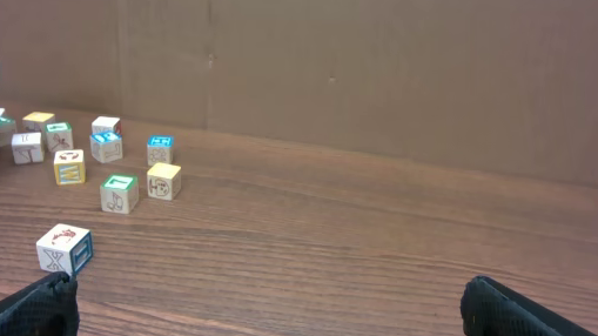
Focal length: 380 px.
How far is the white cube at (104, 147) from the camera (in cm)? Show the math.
Actual size: about 3.6 cm
Endpoints: (92, 148), (121, 146)
Apparent size = sqrt((121 - 92)^2 + (148 - 146)^2) = 29 px
Depth = focal length * actual size / apparent size = 380 * 3.6 / 29 = 47.2 cm
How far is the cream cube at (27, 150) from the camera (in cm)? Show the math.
Actual size: about 3.7 cm
Endpoints: (25, 133), (29, 162)
Apparent size = sqrt((29 - 25)^2 + (162 - 133)^2) = 29 px
Depth = focal length * actual size / apparent size = 380 * 3.7 / 29 = 48.5 cm
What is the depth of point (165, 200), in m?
0.45
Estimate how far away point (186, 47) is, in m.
0.60
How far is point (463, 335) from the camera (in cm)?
32.0
